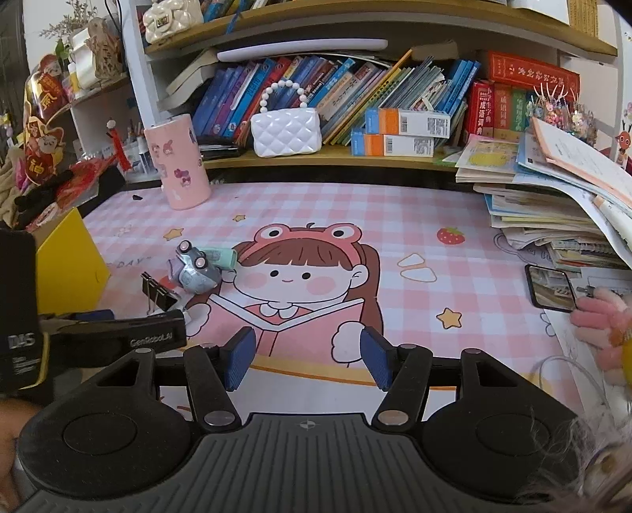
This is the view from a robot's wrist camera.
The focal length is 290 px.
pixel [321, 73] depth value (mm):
461
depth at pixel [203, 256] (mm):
303
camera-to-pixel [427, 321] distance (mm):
253
